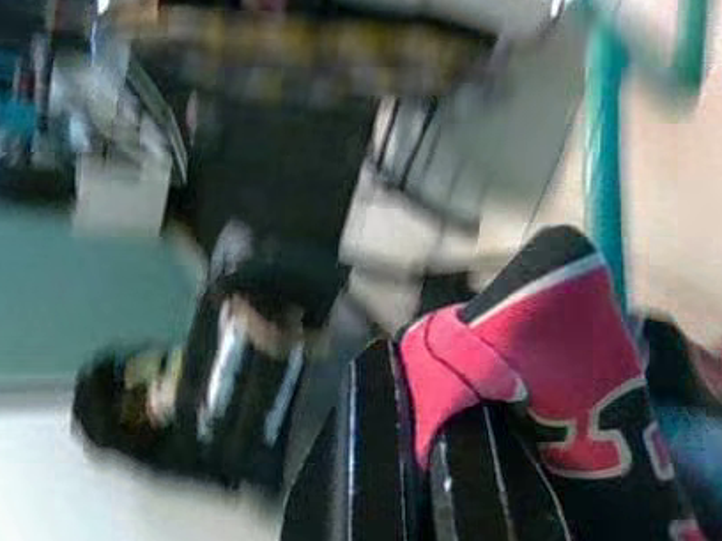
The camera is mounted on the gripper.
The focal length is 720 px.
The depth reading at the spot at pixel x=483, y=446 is 76 mm.
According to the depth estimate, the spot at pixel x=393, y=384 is 83 mm from the camera.
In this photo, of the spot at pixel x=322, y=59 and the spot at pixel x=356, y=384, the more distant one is the spot at pixel x=322, y=59.
